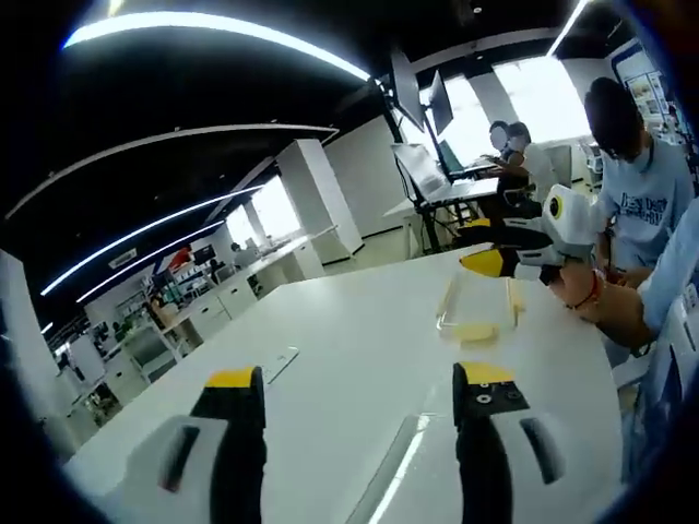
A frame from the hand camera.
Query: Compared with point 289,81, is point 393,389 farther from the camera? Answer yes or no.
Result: No.
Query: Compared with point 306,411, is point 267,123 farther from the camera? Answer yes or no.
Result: Yes.
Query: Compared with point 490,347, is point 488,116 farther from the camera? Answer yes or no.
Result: Yes.
